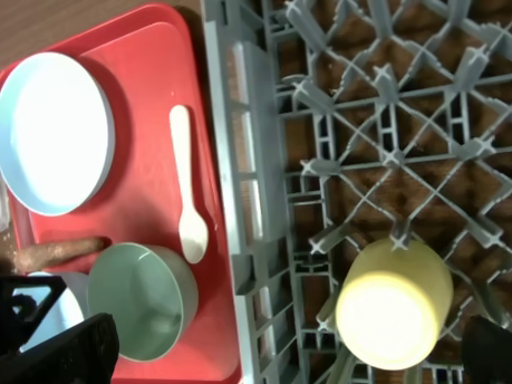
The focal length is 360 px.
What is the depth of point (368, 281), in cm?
20.3
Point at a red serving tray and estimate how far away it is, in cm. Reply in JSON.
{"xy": [134, 51], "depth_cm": 38.5}
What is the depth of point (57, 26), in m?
0.42
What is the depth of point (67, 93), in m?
0.41
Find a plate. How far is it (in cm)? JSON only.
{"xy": [55, 135], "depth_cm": 42.8}
